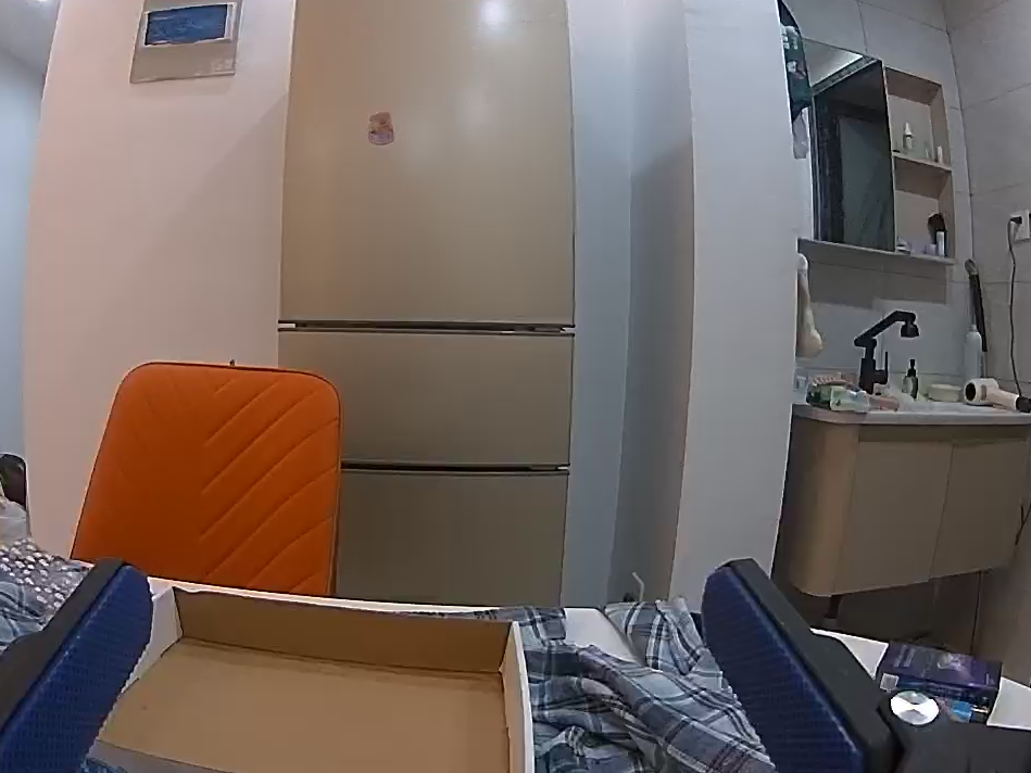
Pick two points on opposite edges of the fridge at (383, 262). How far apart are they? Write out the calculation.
Real size: about 50.6 cm
Edge pixels: (281, 262), (573, 262)
Size in pixels = 573 - 281 = 292 px
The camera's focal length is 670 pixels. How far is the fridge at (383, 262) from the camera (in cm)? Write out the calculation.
Distance from the camera = focal length * real size / size in pixels = 670 * 50.6 / 292 = 116.1 cm
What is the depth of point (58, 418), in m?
1.688
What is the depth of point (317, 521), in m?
0.698
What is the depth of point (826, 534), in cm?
122.3
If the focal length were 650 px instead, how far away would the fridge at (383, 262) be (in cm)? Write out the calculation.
Distance from the camera = focal length * real size / size in pixels = 650 * 50.6 / 292 = 112.6 cm
